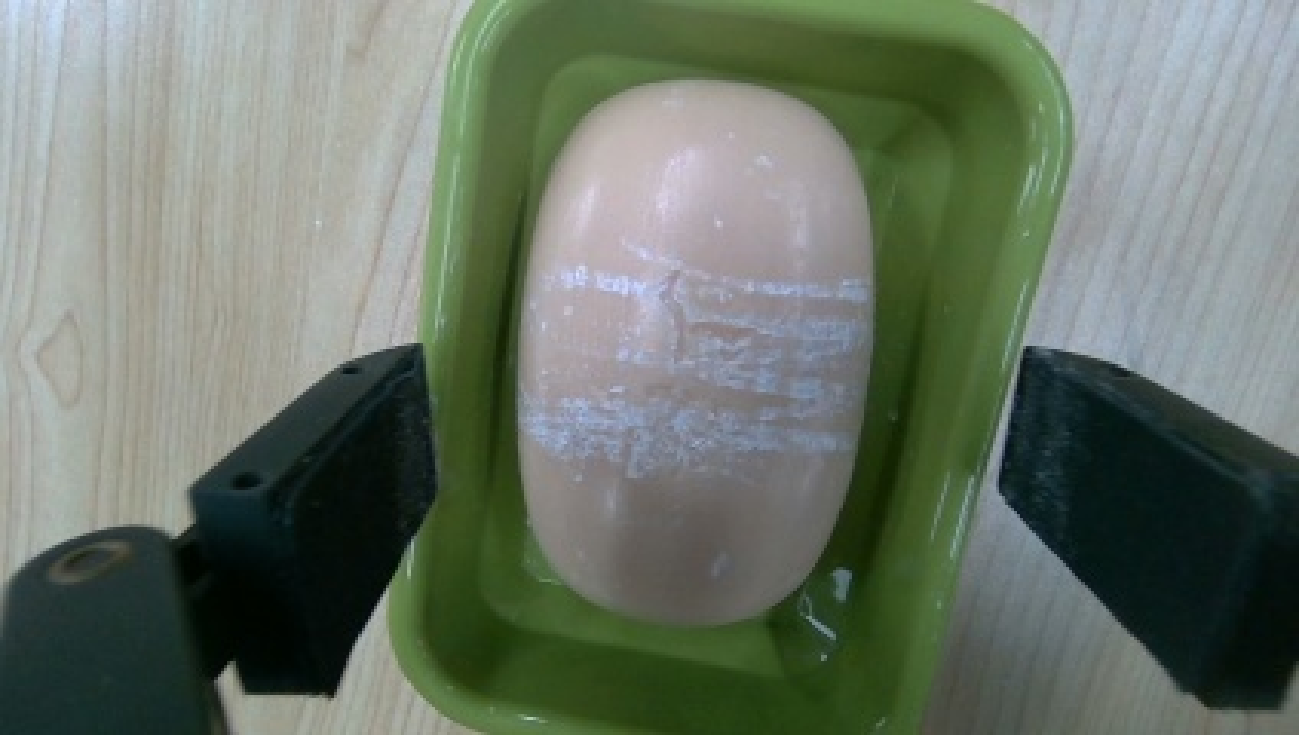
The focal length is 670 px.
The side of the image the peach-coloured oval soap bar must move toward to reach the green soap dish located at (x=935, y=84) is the right.
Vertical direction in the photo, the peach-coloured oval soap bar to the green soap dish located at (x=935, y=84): up.
